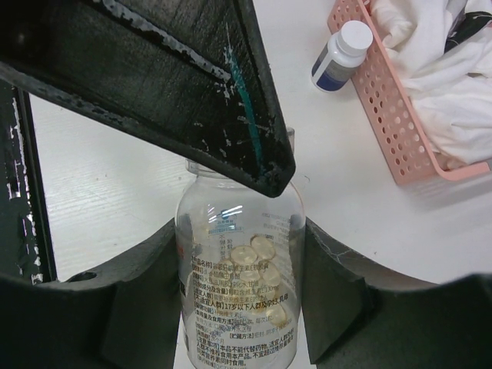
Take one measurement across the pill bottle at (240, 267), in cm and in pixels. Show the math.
Real size ≈ 4.5 cm
Edge pixels: (179, 264), (301, 270)
Size in pixels = √((301 - 179)² + (270 - 264)²) = 122 px
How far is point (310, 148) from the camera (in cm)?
39.3
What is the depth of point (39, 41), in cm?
6.3
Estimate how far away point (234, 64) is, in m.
0.075
